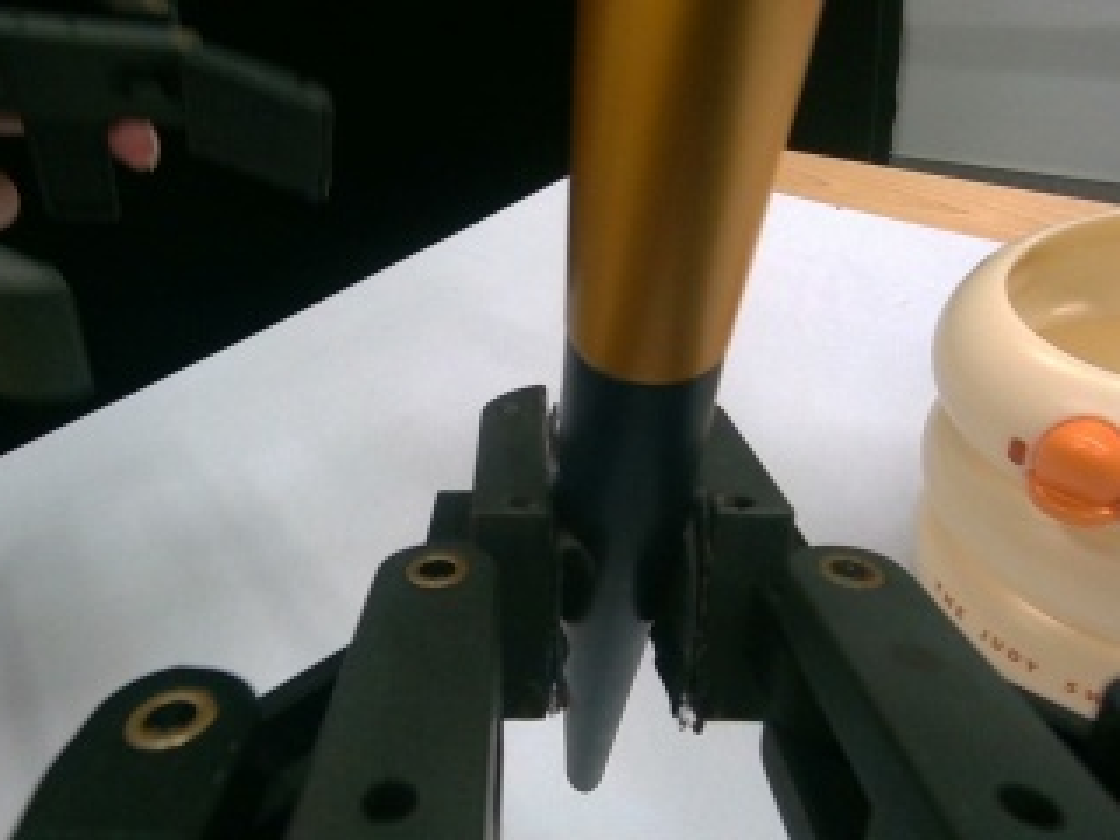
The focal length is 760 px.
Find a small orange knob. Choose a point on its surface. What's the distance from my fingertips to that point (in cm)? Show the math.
Where the fingertips would meet: pixel (587, 463), depth ≈ 11.2 cm
Small orange knob: pixel (1079, 467), depth ≈ 14.3 cm
Ahead = object depth − fingertip depth = 14.3 − 11.2 = 3.1 cm
Right of the fingertips ≈ 9.6 cm
Down from the fingertips ≈ 0.3 cm
Total distance = √(ahead² + right² + down²) = √(3.1² + 9.6² + 0.3²) = 10.1 cm
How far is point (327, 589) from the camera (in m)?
0.286
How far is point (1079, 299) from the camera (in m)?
0.200
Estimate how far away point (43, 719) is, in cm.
26.6
